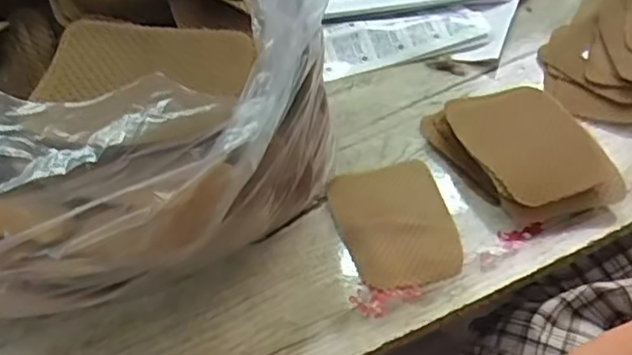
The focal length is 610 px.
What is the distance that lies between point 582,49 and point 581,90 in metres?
0.066

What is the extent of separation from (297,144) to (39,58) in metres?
0.197

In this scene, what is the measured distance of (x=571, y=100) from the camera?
576 millimetres

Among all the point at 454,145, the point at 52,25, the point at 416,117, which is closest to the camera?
the point at 52,25

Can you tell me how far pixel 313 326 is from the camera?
447 mm

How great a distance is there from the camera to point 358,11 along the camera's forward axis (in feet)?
2.236

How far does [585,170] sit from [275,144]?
26.2 cm

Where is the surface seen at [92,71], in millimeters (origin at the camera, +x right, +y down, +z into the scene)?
(-141, -67, 386)

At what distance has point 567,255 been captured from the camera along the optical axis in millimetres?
473

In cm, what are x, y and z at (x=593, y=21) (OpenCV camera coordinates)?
(28.6, -16.2, 63.3)

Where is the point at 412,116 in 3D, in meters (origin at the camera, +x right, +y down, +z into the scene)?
(0.094, -0.059, 0.596)

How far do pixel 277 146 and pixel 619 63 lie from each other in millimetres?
372

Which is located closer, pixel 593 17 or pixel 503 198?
pixel 503 198

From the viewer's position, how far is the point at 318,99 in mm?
504

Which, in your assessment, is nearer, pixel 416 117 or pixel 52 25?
pixel 52 25

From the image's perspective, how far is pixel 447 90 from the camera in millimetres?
615

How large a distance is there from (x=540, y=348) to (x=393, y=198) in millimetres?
163

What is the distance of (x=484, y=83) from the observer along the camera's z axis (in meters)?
0.625

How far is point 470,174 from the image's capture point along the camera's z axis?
0.524 m

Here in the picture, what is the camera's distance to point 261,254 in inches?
19.42

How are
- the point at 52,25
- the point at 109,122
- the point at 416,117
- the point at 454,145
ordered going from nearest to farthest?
the point at 109,122
the point at 52,25
the point at 454,145
the point at 416,117

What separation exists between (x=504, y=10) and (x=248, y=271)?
1.396ft

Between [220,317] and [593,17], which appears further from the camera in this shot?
[593,17]
